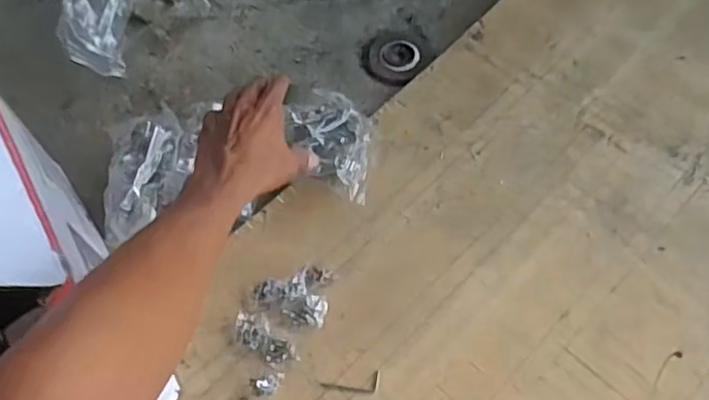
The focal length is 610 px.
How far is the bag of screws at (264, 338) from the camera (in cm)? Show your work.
Edges: (236, 316), (298, 360)
Physical size ≈ 7.0 cm
Size in the image = √((298 − 236)² + (360 − 316)²) = 76 px
Distance = focal length × physical size / size in the image = 610 × 7.0 / 76 = 56.2 cm
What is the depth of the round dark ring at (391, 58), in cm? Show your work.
Edges: (362, 58), (428, 58)
Physical size ≈ 8.2 cm
Size in the image = 428 − 362 = 66 px
Distance = focal length × physical size / size in the image = 610 × 8.2 / 66 = 75.8 cm
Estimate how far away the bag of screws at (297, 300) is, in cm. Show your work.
Edges: (250, 298), (324, 298)
Physical size ≈ 7.1 cm
Size in the image = 324 − 250 = 74 px
Distance = focal length × physical size / size in the image = 610 × 7.1 / 74 = 58.5 cm
